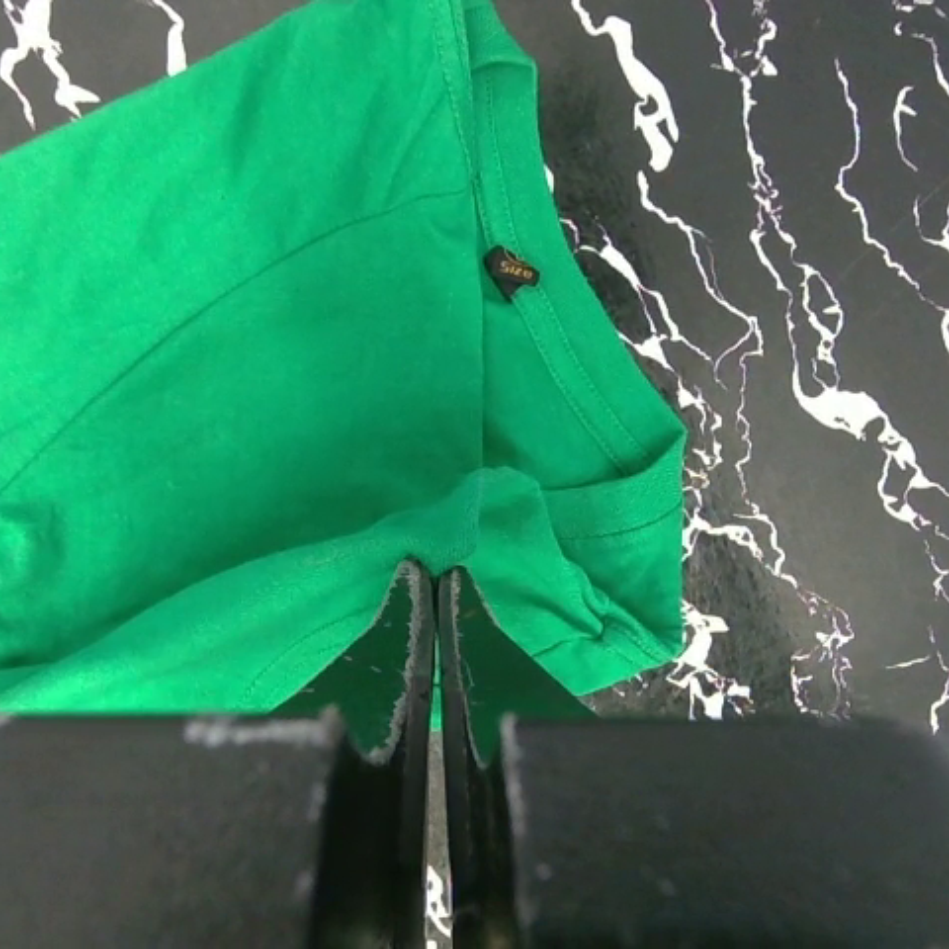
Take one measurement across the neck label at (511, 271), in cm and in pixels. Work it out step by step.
Physical size ≈ 1.5 cm
Endpoints: (496, 247), (522, 287)
Size in pixels = √((522 − 496)² + (287 − 247)²) = 48 px
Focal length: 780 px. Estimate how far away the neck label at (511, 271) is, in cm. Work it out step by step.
Depth = focal length × physical size / size in pixels = 780 × 1.5 / 48 = 24.4 cm
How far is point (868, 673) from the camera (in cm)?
27.7
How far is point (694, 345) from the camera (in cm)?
26.7
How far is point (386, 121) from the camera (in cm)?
24.8
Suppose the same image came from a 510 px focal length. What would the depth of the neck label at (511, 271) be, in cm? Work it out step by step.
Depth = focal length × physical size / size in pixels = 510 × 1.5 / 48 = 15.9 cm
